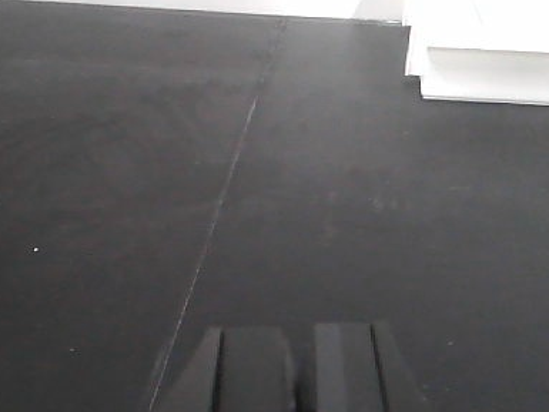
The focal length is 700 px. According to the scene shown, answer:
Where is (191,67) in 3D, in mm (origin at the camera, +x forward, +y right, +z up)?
(630, -74, 124)

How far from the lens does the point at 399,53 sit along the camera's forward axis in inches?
26.31

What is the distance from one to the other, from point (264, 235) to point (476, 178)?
0.157 metres

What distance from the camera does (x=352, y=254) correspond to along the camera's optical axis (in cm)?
39.7

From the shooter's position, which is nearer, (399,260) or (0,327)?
(0,327)

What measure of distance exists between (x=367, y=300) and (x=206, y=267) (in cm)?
8.9

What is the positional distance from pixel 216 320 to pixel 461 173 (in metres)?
0.215

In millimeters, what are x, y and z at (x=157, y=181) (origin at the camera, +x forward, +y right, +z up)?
(460, -76, 16)

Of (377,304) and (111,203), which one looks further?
(111,203)

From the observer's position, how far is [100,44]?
2.202 ft

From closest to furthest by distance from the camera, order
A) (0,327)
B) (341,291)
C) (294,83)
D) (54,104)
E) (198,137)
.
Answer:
(0,327), (341,291), (198,137), (54,104), (294,83)

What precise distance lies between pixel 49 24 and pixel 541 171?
0.500 m

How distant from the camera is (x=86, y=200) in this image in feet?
1.444

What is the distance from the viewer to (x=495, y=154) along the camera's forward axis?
1.635ft

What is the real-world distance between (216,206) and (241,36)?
0.310m

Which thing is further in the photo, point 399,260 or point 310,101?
point 310,101

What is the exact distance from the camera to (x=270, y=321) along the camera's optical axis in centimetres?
34.9

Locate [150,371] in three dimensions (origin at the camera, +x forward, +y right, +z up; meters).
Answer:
(0.320, -0.056, -0.075)

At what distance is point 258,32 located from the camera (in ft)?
2.336

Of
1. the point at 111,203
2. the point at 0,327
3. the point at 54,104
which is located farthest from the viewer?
the point at 54,104

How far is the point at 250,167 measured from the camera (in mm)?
479

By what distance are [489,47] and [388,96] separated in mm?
92

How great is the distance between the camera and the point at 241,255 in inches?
15.52
